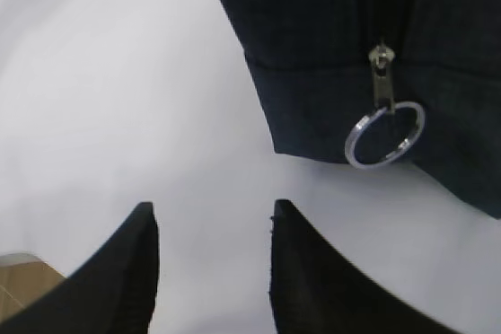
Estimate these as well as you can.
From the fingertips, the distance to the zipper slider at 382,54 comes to 6.9 centimetres.
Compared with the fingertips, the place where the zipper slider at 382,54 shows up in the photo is higher.
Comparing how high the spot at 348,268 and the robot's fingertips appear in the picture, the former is lower.
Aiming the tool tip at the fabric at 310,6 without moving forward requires 2.7 centimetres right and 5.7 centimetres up.
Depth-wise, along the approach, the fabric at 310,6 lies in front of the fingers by 2.2 centimetres.
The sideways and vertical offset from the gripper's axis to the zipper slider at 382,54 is 4.9 centimetres right and 4.3 centimetres up.
